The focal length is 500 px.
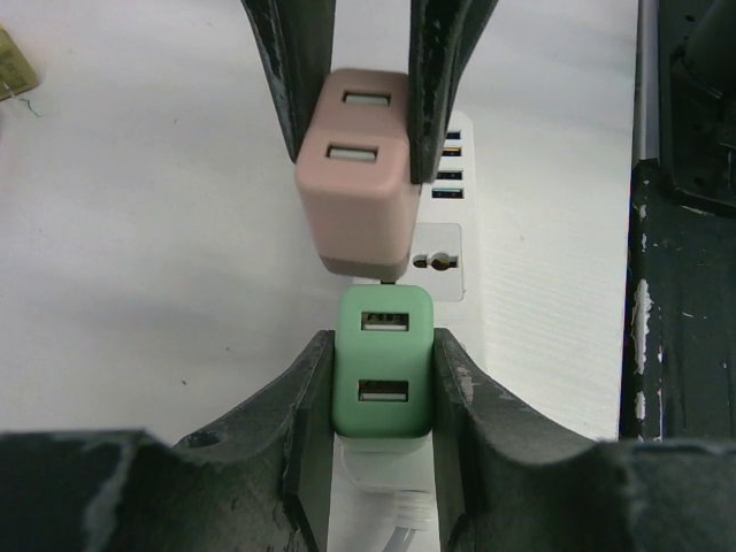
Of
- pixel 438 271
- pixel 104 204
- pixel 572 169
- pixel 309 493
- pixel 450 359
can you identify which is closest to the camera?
pixel 309 493

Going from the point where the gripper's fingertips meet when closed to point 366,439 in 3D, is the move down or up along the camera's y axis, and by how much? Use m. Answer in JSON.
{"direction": "down", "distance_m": 0.021}

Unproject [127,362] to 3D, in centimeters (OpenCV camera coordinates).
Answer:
(-9.5, 3.4, 20.0)

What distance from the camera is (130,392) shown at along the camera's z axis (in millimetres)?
194

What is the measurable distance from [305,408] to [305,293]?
130 mm

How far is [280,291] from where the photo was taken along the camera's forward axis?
8.55 inches

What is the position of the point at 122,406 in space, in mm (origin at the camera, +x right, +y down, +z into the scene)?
(-93, 50, 192)

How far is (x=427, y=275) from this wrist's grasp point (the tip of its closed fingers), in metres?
0.047

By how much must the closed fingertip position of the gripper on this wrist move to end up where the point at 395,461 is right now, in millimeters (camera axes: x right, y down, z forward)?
(3, 38, 4)

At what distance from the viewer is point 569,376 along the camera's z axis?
20.5 cm

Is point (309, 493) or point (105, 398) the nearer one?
point (309, 493)

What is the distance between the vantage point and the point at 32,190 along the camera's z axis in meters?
0.235

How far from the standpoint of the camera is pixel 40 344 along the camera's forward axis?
0.202 metres

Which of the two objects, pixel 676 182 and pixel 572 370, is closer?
pixel 572 370

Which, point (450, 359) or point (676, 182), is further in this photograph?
point (676, 182)

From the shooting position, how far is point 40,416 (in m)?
0.189

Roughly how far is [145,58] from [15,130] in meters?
0.076

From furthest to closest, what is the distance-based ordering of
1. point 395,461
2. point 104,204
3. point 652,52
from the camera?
point 652,52 → point 104,204 → point 395,461

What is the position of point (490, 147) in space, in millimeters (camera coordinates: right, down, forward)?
(65, -68, 262)

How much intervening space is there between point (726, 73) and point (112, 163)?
0.320 m

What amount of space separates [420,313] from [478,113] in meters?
0.182

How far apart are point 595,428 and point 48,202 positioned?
258 millimetres

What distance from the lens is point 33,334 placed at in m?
0.203

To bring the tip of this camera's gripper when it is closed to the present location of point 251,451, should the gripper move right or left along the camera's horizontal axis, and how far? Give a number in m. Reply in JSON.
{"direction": "left", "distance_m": 0.021}

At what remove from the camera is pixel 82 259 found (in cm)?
22.0

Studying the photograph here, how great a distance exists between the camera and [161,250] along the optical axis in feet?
0.735

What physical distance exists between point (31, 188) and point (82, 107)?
0.053m
